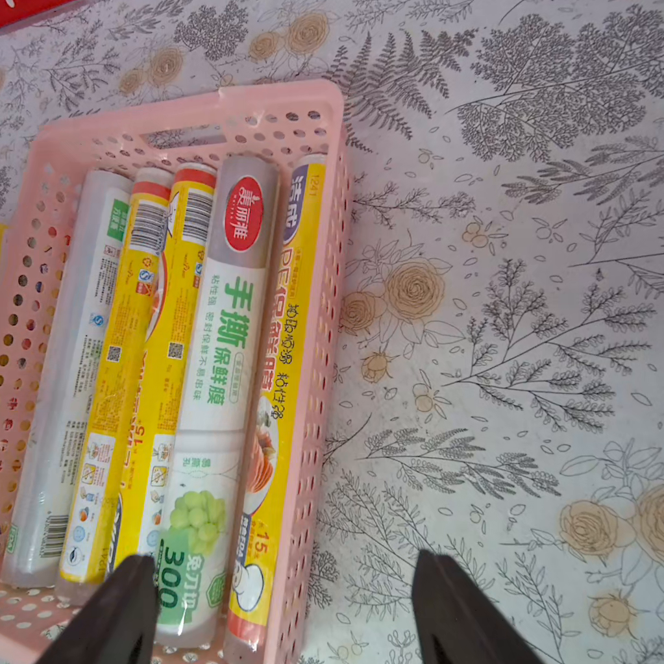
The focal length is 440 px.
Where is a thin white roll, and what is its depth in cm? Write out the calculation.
Location: (69, 358)
Endpoints: (42, 375), (93, 385)
Size in pixels = √((93 − 42)² + (385 − 375)²) = 52 px
Actual size ≈ 4.1 cm
Depth = focal length × actual size / size in pixels = 440 × 4.1 / 52 = 34.7 cm
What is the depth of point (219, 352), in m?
0.29
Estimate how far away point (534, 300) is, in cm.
27.4
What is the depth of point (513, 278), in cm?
28.1
